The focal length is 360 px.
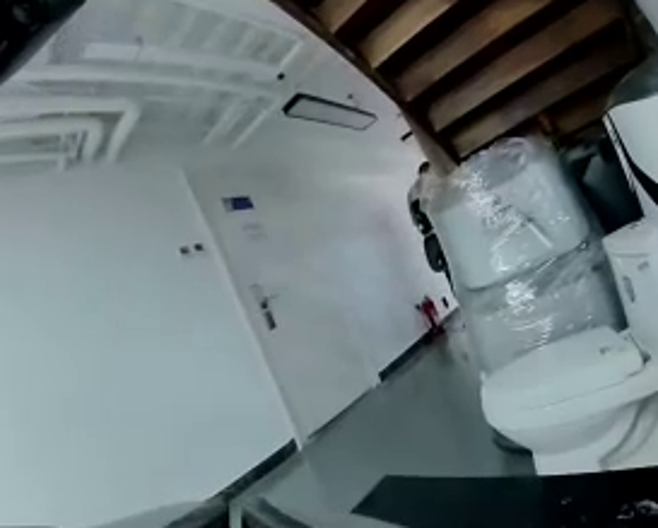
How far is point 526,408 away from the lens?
93.5 centimetres

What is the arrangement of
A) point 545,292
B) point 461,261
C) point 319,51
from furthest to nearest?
1. point 319,51
2. point 461,261
3. point 545,292

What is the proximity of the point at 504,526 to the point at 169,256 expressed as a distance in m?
2.30

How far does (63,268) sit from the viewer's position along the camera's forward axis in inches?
67.24

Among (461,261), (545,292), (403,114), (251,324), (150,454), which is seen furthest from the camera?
(251,324)

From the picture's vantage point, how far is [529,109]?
7.050 feet

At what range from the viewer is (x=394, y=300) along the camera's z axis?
13.125 ft

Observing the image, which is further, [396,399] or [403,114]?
[396,399]

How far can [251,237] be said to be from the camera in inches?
111.84

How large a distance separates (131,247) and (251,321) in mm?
992

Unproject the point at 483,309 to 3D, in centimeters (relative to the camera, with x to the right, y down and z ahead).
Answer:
(60.1, 16.5, 141.5)

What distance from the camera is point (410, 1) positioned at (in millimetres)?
1692

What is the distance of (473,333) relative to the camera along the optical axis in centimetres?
146.3

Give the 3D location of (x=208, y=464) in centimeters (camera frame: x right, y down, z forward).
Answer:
(-68.8, 121.5, 189.9)

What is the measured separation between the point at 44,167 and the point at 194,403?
180.0 centimetres

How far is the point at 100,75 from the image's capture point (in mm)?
1611

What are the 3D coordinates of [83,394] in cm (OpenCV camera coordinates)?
(-128.0, 67.9, 153.7)

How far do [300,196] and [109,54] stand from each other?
2.16m

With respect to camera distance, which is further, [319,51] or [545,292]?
[319,51]

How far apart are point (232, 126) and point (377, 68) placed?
1457 millimetres

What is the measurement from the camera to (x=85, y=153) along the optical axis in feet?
6.48

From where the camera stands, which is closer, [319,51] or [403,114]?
[403,114]

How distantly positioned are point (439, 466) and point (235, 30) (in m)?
2.83
